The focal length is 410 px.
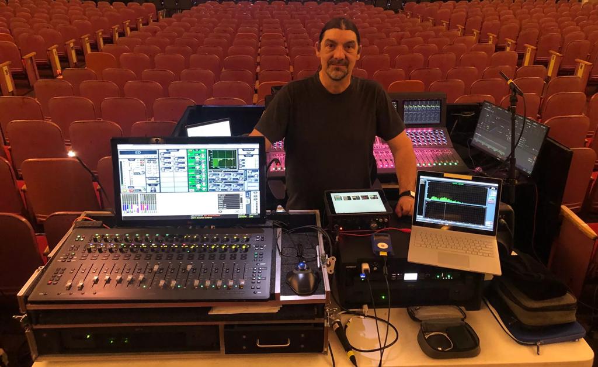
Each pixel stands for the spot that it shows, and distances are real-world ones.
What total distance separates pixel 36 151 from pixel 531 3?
1253 cm

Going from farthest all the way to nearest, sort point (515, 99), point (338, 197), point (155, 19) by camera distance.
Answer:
1. point (155, 19)
2. point (515, 99)
3. point (338, 197)

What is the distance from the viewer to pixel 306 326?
4.14 ft

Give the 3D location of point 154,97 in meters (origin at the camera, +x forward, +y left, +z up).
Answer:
(4.66, 1.62, 0.97)

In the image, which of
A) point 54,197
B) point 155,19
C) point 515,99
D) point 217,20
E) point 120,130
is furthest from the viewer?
point 155,19

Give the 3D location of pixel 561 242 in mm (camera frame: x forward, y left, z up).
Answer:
(2371, -1502, -336)

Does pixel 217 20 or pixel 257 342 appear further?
pixel 217 20

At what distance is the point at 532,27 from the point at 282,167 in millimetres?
8412

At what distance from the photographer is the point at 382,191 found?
66.8 inches

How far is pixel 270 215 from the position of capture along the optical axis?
1.68 metres

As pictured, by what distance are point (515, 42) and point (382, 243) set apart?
863 cm

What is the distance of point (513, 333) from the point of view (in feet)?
4.39

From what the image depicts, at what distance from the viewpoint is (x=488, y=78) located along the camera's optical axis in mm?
5367

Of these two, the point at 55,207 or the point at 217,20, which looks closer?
the point at 55,207

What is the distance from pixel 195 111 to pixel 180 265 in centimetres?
200

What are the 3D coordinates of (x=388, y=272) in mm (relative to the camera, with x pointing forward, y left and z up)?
(1425, -308, -306)

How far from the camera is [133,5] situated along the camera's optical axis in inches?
424

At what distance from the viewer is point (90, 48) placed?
849cm

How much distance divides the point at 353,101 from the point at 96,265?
1295 mm

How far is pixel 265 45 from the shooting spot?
698 centimetres

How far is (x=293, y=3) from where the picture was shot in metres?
11.7

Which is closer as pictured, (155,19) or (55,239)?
(55,239)

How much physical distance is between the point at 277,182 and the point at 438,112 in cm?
124
